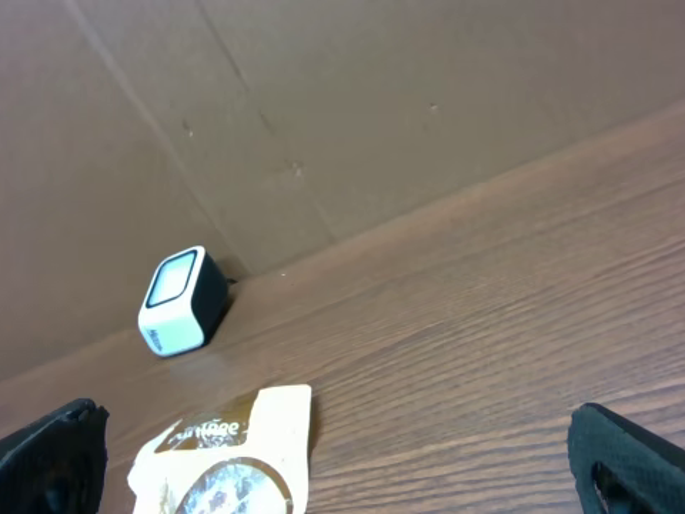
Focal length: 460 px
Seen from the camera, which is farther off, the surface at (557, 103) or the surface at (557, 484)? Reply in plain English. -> The surface at (557, 103) is further.
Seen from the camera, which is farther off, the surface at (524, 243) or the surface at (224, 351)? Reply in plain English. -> The surface at (224, 351) is further.
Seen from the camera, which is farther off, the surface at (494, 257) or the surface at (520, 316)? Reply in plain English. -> The surface at (494, 257) is further.
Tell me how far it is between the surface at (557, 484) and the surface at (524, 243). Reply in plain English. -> Around 24.4 cm, point to point.
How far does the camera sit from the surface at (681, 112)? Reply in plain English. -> Roughly 49.9 cm from the viewpoint.
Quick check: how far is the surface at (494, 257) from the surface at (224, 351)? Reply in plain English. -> I get 32.1 cm.
